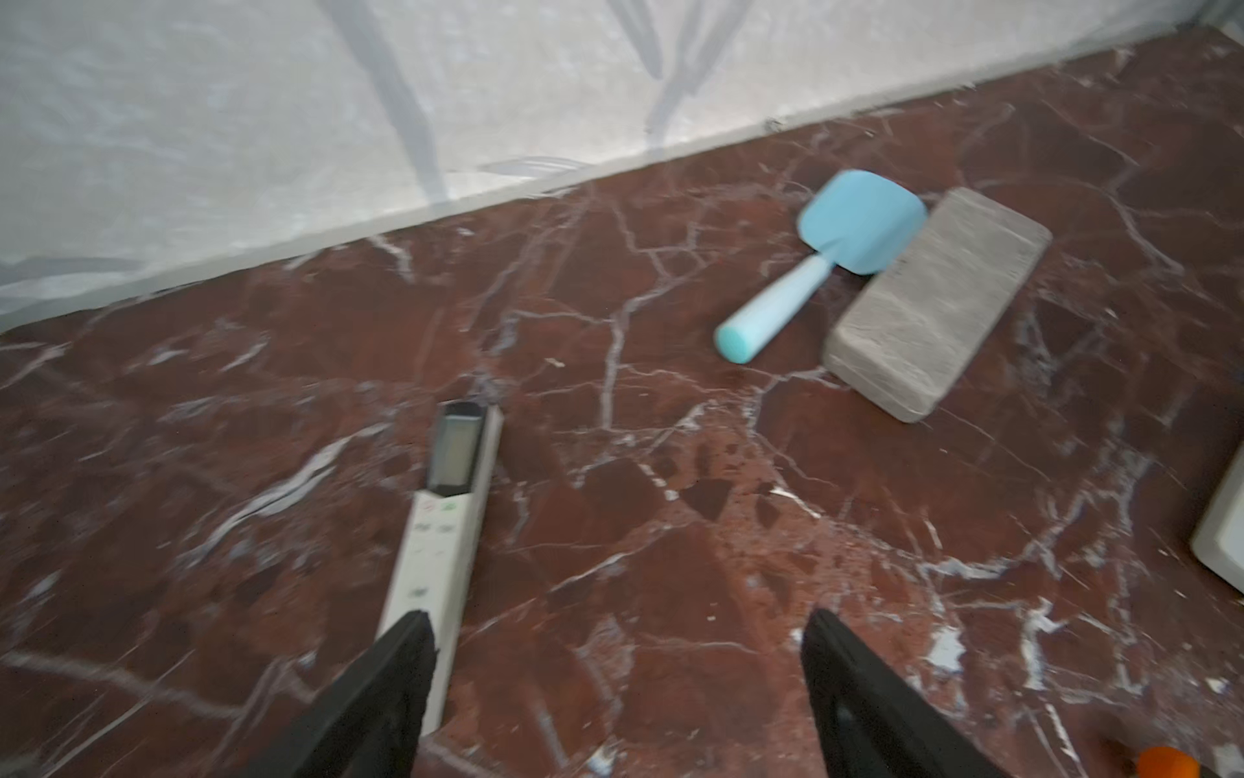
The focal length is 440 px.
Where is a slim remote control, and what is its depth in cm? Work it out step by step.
Position in the image: (451, 526)
Endpoints: (397, 557), (472, 572)
Size in pixels = sqrt((472 - 397)**2 + (572 - 557)**2) = 76 px
Real size ~ 3.8 cm
Depth = focal length * real size / size in pixels = 440 * 3.8 / 76 = 22.0 cm
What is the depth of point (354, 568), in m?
0.24
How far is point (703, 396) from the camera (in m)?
0.28
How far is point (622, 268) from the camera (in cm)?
33.0
